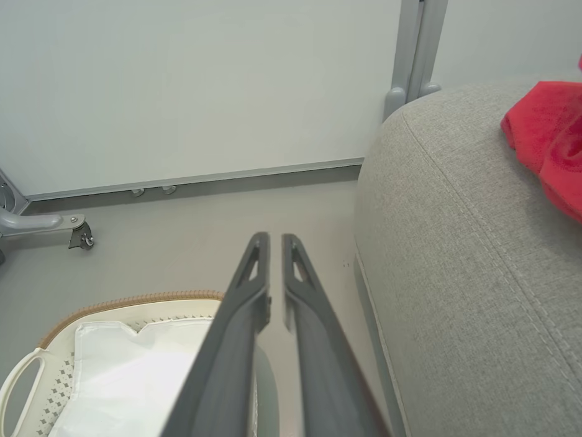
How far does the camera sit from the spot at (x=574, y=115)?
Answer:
Approximately 8.3 in
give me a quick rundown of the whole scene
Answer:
A grey gripper points out over a pale floor, with a rounded grey upholstered piece of furniture on the right holding a red cloth. At lower left is a cream basket with a tan rim and a white item inside. White panels stand at the back, with a caster wheel visible on the left.
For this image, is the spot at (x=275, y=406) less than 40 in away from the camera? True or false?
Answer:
True
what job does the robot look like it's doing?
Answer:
It looks like it's tidying up, probably moving the red cloth from the grey seat into the basket.
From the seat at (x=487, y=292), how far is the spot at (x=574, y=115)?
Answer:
Approximately 5.2 in
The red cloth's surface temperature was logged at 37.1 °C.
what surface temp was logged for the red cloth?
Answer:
The red cloth was logged at 37.1 °C.
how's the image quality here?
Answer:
Evenly lit, mostly clear, gripper slightly soft
